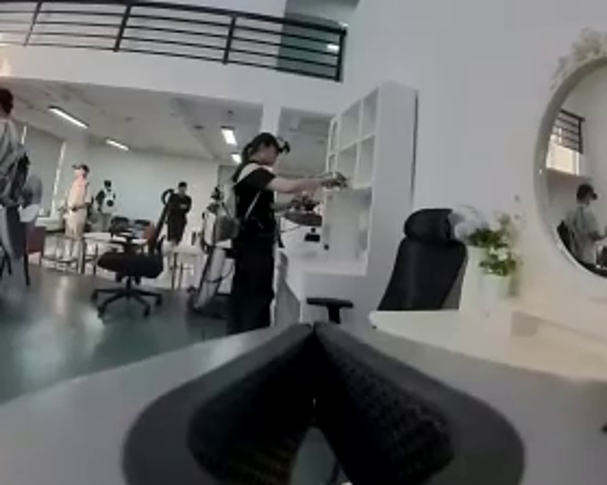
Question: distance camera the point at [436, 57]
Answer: 1506 millimetres.

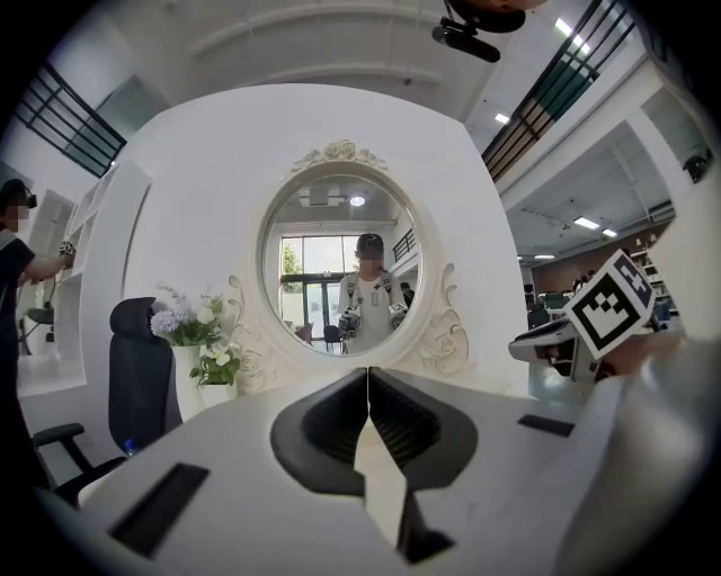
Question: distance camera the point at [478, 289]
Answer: 486 millimetres.

